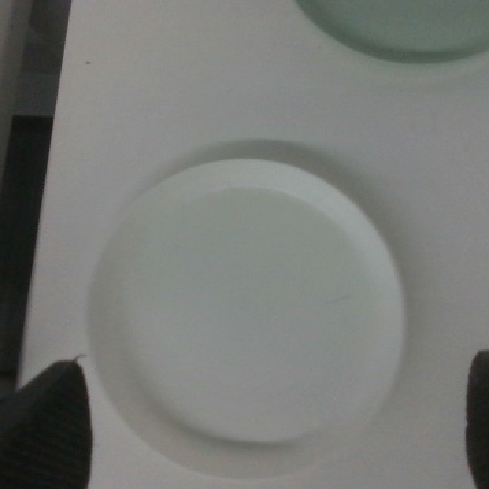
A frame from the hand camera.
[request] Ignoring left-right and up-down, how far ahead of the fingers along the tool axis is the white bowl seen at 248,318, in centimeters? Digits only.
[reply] 23.1
